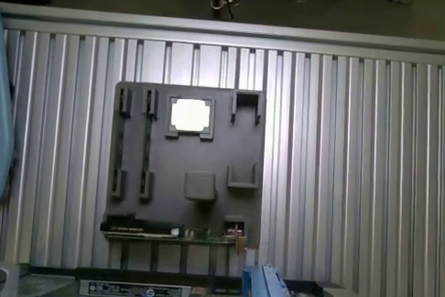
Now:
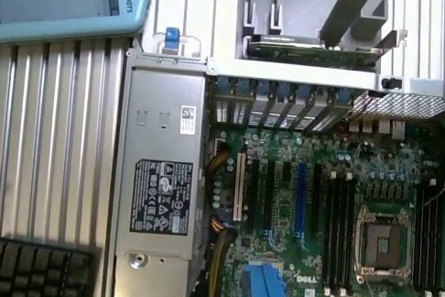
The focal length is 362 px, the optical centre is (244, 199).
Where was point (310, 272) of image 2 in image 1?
out of view
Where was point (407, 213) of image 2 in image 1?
out of view
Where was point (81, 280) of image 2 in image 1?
out of view
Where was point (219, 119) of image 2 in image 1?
out of view
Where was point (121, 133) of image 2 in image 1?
out of view
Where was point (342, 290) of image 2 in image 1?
out of view
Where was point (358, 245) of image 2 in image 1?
out of view
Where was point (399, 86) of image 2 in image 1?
out of view
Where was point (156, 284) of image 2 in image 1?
out of view
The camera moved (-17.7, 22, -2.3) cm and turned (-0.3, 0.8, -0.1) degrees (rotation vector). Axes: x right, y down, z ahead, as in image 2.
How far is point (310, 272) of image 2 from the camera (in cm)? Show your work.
Match in image 1: out of view, so can't triangulate
Depth ≈ 47.1 cm
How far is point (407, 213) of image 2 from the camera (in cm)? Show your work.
Match in image 1: out of view, so can't triangulate
Depth ≈ 48.5 cm
